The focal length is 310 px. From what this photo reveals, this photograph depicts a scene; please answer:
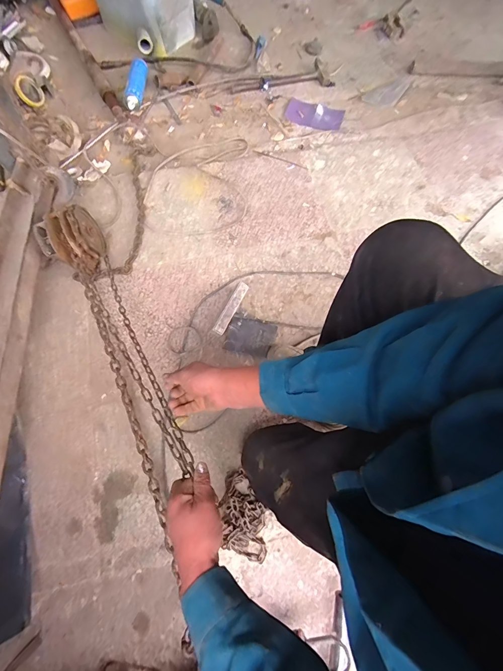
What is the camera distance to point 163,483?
0.752m

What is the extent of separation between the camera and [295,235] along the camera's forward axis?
1.020 m

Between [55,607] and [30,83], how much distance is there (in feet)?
5.468

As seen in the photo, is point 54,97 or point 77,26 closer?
point 54,97

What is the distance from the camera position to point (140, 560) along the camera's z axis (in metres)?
0.724

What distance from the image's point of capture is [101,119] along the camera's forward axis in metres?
1.203

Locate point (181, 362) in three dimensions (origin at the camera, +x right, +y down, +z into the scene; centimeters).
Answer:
(-19.4, 7.5, 86.7)

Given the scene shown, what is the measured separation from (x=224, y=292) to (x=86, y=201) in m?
0.579

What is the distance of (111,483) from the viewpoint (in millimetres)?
759

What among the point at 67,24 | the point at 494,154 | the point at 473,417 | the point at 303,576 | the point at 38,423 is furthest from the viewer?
the point at 67,24

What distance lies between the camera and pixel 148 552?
0.728 m

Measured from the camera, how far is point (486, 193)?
1086 mm

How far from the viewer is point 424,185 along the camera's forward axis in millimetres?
1092

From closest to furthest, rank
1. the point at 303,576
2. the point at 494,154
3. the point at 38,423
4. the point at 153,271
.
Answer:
1. the point at 303,576
2. the point at 38,423
3. the point at 153,271
4. the point at 494,154

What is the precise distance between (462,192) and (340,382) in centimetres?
108.9

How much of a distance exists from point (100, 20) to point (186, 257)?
4.107 feet

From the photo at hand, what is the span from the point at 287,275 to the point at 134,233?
1.688 feet

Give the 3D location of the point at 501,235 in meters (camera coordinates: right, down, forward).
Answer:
(0.814, -0.326, 1.018)

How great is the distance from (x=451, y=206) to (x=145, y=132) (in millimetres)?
1120

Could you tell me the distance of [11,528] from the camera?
683 mm

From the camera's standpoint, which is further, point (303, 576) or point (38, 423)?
point (38, 423)

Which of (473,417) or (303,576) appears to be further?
(303,576)

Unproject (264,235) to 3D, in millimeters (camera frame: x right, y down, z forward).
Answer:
(42, -329, 1025)
